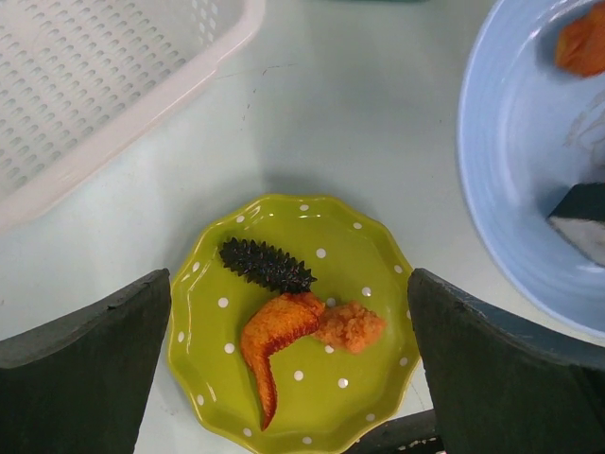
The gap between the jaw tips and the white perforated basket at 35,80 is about thirty-one centimetres.
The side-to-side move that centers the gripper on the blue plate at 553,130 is thirteen centimetres to the right.
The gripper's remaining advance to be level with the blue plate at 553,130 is eight centimetres.
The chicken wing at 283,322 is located fourteen centimetres from the end effector's fingertips.
